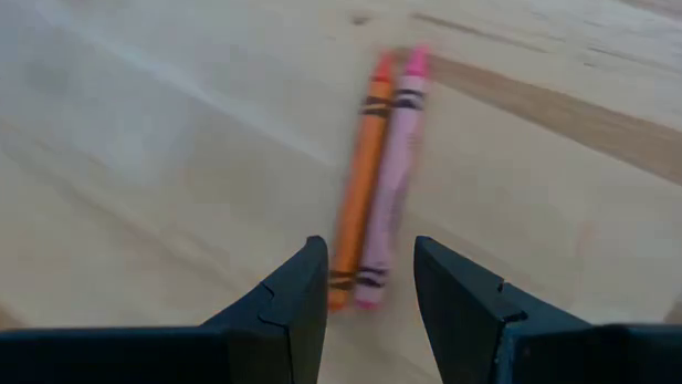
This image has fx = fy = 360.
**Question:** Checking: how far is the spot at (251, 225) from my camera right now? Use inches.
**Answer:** ~5.7 in

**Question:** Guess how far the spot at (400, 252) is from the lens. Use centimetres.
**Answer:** ~12.7 cm

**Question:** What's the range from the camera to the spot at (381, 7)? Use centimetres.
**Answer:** ~13.3 cm

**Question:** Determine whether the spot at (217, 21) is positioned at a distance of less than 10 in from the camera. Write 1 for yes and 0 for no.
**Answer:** 1

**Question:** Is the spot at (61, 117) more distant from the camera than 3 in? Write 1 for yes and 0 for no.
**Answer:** 1

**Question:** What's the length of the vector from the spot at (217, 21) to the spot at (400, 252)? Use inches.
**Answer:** ~4.8 in

